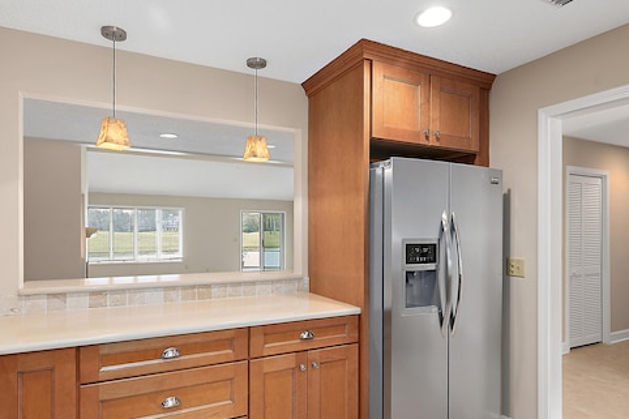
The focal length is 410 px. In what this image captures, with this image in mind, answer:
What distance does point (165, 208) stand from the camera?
25.7 feet

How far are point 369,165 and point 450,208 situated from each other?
52 cm

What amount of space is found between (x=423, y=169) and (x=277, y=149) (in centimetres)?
319

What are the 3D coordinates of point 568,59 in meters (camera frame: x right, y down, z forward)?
(1.45, -0.86, 2.48)

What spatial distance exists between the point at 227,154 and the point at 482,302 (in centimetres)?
338

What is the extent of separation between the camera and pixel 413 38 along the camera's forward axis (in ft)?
7.61

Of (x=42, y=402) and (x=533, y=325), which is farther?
(x=533, y=325)

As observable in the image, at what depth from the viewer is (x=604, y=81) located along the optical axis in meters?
2.31

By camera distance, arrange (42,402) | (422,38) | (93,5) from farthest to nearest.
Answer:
1. (422,38)
2. (93,5)
3. (42,402)

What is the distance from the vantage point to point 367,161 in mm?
2388

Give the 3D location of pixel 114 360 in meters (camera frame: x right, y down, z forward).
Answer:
(-0.87, 0.66, 1.70)

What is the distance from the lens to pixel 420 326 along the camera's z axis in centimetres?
227

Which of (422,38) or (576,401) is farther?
(576,401)

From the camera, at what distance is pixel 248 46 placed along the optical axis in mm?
2371

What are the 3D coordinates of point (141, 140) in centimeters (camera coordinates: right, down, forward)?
(-183, -73, 427)

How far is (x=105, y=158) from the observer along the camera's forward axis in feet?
18.3

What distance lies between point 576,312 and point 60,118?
5591mm

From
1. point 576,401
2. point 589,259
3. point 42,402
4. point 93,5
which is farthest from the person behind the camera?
point 589,259

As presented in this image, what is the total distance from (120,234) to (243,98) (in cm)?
566

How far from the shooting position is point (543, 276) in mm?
2510

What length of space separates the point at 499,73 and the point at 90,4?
246 centimetres

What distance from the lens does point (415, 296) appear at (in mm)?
2314

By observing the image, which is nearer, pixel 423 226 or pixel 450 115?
pixel 423 226
